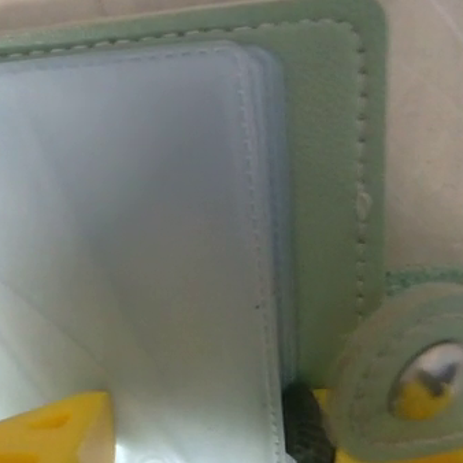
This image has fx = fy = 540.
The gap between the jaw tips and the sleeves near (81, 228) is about 4 centimeters.
